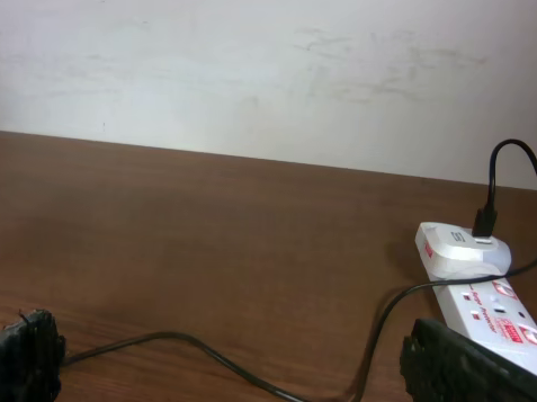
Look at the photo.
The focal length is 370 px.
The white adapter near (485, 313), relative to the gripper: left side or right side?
right
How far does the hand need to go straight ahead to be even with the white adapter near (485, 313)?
approx. 163 mm
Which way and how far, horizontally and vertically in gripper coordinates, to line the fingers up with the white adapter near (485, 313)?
right: 206 mm; down: 141 mm
